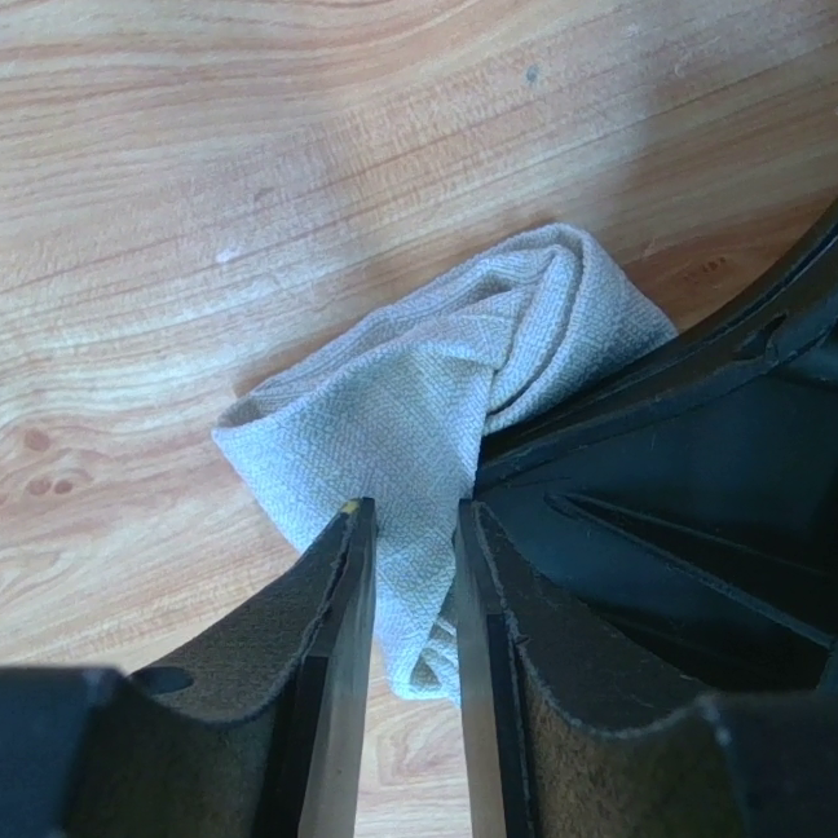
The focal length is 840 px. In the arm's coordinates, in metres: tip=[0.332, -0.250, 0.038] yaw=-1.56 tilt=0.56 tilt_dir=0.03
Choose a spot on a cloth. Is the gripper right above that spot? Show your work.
Cloth: at (366, 423)
Where the gripper would land: (418, 513)
Offset right in the picture ≈ -0.010 m
Offset up in the picture ≈ 0.016 m
Picture right, in the arm's axes = (cos(yaw), sin(yaw)) = (cos(-1.56), sin(-1.56)) = (0.011, -1.000)
Picture up, in the arm's axes = (-sin(yaw), cos(yaw)) = (1.000, 0.011)
Move = offset right * picture right + offset up * picture up = -0.010 * (0.011, -1.000) + 0.016 * (1.000, 0.011) = (0.016, 0.010) m
New position = tip + move = (0.332, -0.250) + (0.016, 0.010) = (0.348, -0.240) m
Length of the move = sqrt(0.016^2 + 0.010^2) = 0.019 m
Lined up (within 0.02 m)? 0.019 < 0.02, so yes
